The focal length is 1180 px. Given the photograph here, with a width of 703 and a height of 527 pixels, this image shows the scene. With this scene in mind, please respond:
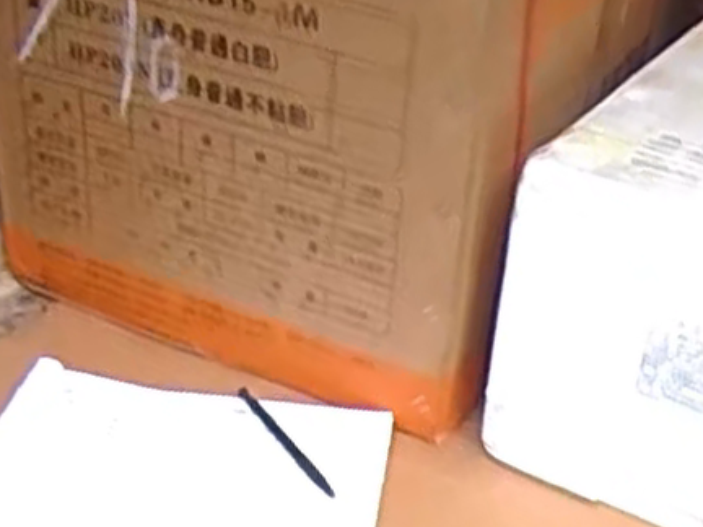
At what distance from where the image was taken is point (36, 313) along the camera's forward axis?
3.622 ft

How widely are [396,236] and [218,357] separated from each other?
23.6cm

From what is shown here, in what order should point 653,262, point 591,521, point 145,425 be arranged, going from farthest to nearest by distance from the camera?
1. point 145,425
2. point 591,521
3. point 653,262

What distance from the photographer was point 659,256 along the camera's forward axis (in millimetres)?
784

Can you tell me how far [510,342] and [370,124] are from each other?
0.640 ft

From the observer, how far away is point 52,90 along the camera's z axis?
1015 mm

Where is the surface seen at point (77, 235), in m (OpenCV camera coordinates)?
(-0.243, -0.025, 1.052)

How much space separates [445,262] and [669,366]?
0.603 ft

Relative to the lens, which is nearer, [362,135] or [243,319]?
[362,135]

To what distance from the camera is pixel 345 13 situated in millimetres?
817

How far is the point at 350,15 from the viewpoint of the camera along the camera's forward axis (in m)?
0.813

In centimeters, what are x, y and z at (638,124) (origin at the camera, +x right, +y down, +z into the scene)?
(21.4, -10.3, 87.0)

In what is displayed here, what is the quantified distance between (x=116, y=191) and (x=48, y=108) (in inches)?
3.55

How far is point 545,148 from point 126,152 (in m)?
0.367

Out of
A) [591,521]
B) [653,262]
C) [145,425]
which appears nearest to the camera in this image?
[653,262]

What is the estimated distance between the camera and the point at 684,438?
0.825 m

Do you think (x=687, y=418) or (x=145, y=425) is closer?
(x=687, y=418)

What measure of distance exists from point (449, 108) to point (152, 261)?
35.3cm

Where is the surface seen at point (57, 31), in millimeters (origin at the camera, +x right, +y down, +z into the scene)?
(-242, -191, 982)

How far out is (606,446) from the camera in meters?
0.870

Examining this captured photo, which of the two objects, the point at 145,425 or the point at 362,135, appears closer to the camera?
the point at 362,135

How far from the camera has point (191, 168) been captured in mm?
965

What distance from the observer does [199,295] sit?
1017 millimetres
